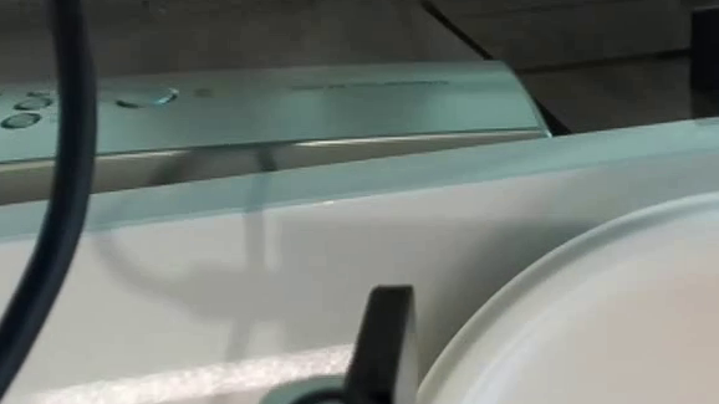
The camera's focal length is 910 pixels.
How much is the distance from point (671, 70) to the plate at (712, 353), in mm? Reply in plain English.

Straight line: 170 mm.

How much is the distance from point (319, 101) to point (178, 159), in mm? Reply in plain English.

Straight line: 61 mm.

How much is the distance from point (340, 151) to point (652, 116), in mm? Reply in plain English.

Straight line: 130 mm.

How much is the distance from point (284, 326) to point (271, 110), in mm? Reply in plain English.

Straight line: 98 mm.

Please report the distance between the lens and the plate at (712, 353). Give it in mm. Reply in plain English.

The depth is 293 mm.

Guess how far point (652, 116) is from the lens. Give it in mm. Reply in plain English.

Roughly 357 mm from the viewpoint.

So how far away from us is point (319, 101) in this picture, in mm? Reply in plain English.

The depth is 358 mm.

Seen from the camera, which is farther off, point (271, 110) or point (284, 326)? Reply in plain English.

The farther one is point (271, 110).

